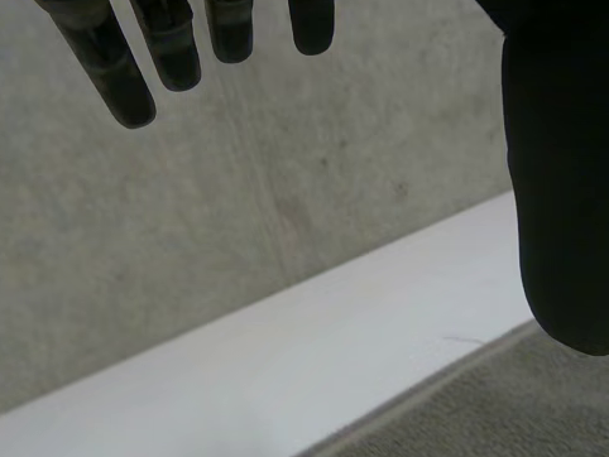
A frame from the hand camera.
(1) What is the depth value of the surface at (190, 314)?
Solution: 66.0 cm
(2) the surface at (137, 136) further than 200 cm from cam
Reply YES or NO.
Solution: NO
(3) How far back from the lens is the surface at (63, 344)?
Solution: 60.5 cm
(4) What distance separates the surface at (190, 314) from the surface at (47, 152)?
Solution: 25.9 cm
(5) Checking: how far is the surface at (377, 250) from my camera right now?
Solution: 74.7 cm
